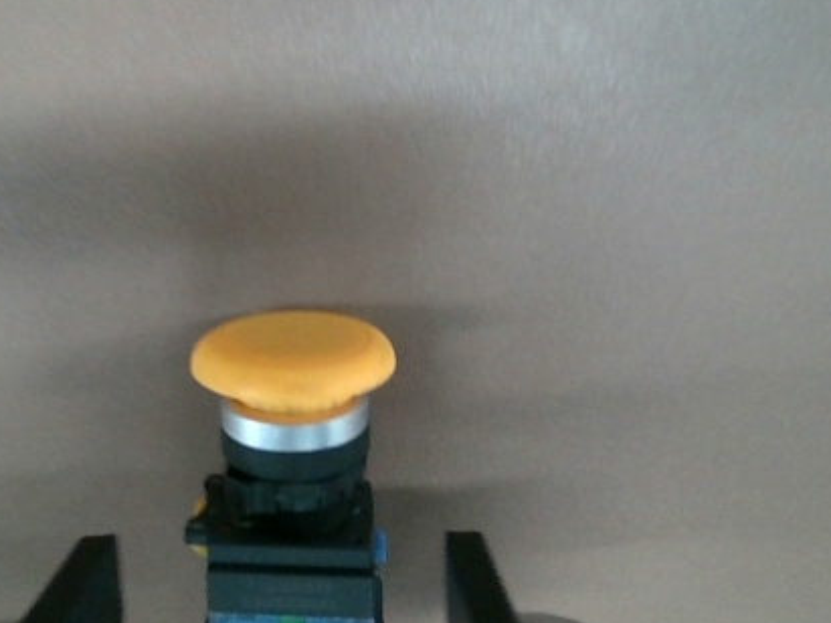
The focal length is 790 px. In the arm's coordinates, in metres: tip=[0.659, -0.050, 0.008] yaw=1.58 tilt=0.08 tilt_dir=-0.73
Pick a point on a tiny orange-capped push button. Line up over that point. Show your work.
Tiny orange-capped push button: at (290, 510)
Going straight down, the gripper lands at: (280, 565)
Gap right in the picture ≈ 0.003 m
Gap up in the picture ≈ 0.020 m
Picture right, in the arm's axes = (cos(yaw), sin(yaw)) = (cos(1.58), sin(1.58)) = (-0.009, 1.000)
Picture up, in the arm's axes = (-sin(yaw), cos(yaw)) = (-1.000, -0.009)
Move = gap right · picture right + gap up · picture up = 0.003 · (-0.009, 1.000) + 0.020 · (-1.000, -0.009) = (-0.020, 0.003) m
Target = tip + move = (0.659, -0.050) + (-0.020, 0.003) = (0.639, -0.047) m
Distance to move = √((-0.020)² + 0.003²) = 0.02022 m
Lined up before the move (within 0.02 m)? 0.02022 ≥ 0.02, so no
